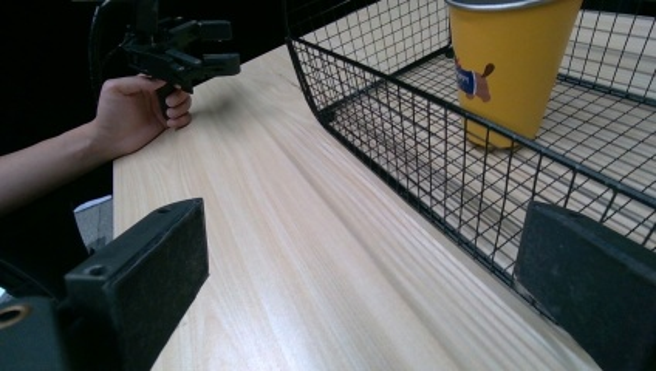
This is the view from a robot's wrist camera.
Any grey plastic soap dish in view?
no
